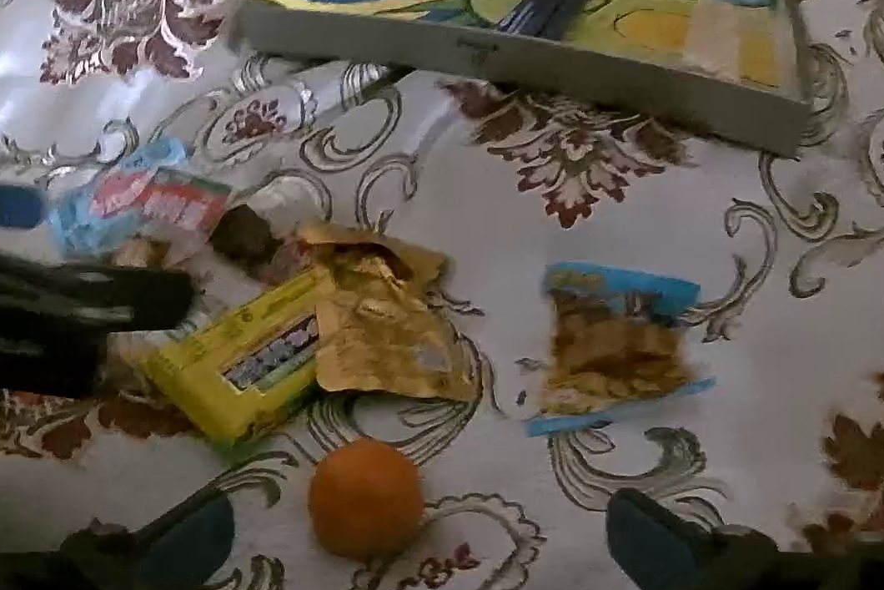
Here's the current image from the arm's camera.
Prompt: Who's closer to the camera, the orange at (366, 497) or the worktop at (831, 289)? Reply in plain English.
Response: The orange.

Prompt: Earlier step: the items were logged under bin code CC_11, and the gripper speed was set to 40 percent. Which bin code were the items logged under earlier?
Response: Bin code CC_11

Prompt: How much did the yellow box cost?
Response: I can't tell its price from this photo.

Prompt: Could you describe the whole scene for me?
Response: Several snack-like packets, a yellow box and a round orange fruit lie on a pale cloth with a swirling floral pattern. A shallow grey-sided box or tray sits at the top, and dark gripper tips show at the bottom corners. Another dark object reaches in from the left.

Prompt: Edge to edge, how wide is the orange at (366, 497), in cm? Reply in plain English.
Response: It's about 3.7 centimetres across.

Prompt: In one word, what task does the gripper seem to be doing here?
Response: Sorting

